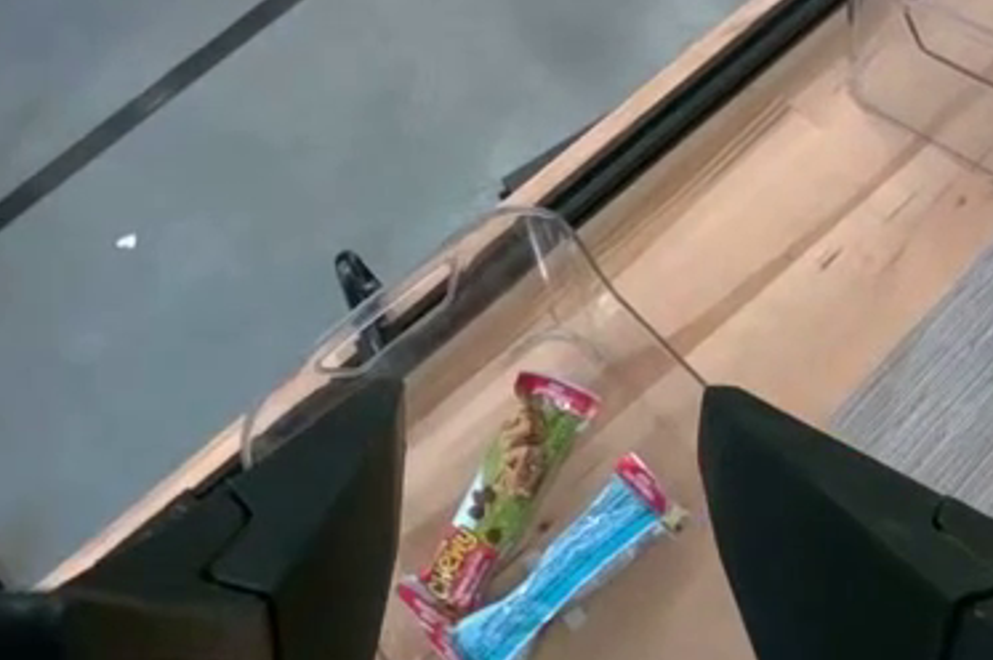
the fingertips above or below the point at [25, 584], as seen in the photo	above
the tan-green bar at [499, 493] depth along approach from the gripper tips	26.1 centimeters
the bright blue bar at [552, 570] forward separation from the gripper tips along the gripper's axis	22.6 centimeters
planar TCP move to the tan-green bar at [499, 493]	0.7 centimeters to the left and 18.5 centimeters down
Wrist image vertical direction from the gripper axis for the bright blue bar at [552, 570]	down
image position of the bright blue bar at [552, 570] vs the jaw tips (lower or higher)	lower
